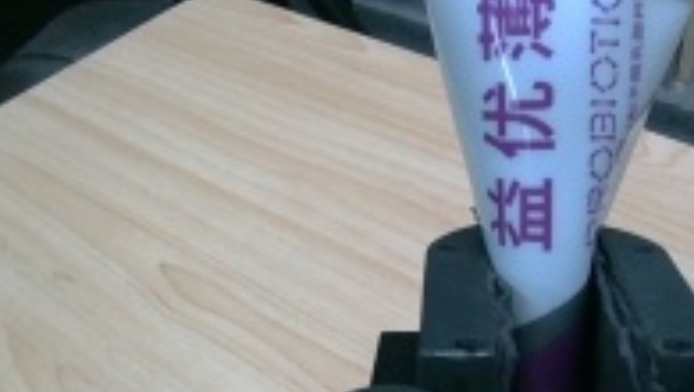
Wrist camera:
Prompt: how far is point column 304, row 204 from point column 435, row 351 in real life
Roughly is fine. Tell me briefly.
Response: Looks like 27 cm.

Prompt: What's the range from the camera to point column 279, row 30? Roughly is fine. Tell me briefly.
Response: Estimated at 46 cm.

Prompt: Please tell me whether point column 65, row 179 or point column 446, row 347 is farther from the camera. Tell me briefly.
Response: Point column 65, row 179.

Prompt: Point column 435, row 351 — depth? Roughly is fine. Tell me briefly.
Response: About 7 cm from the camera.

Prompt: How far does point column 375, row 244 lie from the point of view of this shot? Roughly is fine. Answer in a sentence.
Response: It's roughly 32 cm from the lens.

